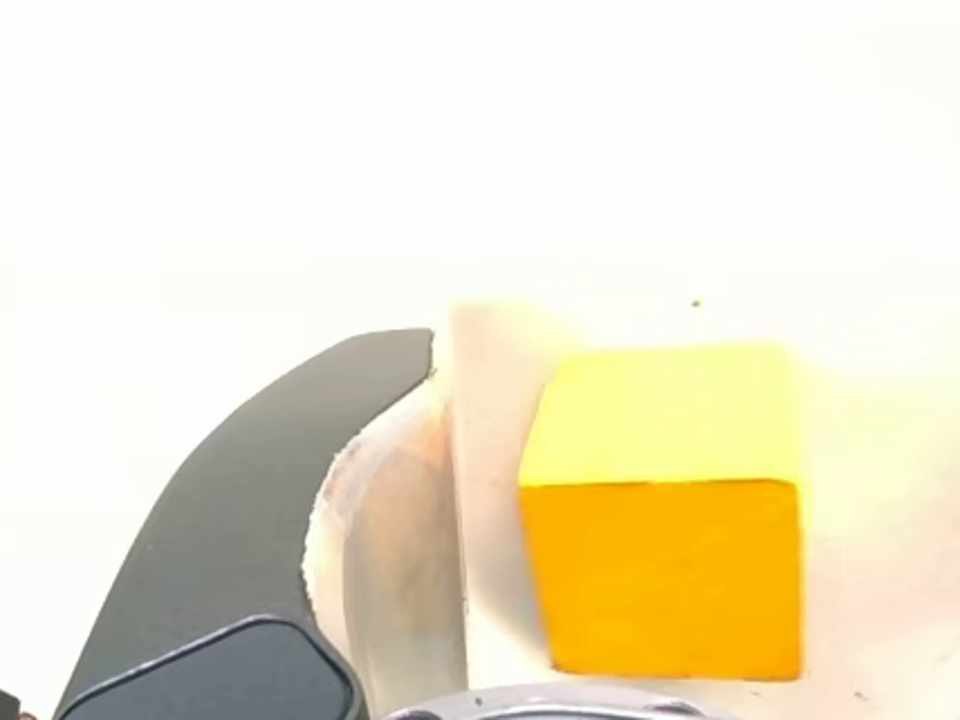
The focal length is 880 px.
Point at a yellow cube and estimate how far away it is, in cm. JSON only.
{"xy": [660, 469], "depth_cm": 12.4}
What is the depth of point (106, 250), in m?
0.178
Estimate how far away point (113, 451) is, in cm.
20.8
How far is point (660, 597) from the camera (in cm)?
13.3
